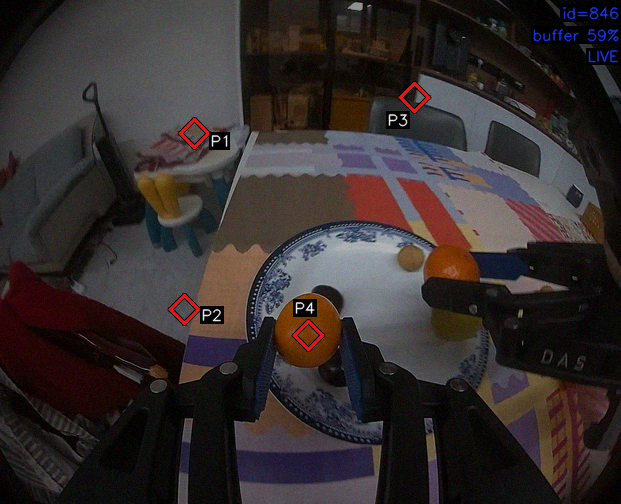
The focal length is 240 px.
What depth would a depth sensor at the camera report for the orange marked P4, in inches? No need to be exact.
4 inches

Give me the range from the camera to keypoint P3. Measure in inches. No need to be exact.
34 inches

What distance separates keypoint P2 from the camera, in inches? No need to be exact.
39 inches

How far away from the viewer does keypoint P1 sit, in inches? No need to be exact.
44 inches

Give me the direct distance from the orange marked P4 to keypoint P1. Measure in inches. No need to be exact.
57 inches

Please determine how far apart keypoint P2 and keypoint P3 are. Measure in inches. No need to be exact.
59 inches

